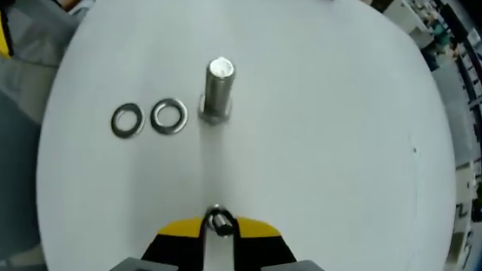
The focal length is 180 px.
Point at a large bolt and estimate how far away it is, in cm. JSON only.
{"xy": [217, 88], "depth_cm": 11.8}
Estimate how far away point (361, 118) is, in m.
0.184
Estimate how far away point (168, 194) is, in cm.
14.8
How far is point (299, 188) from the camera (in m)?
0.156
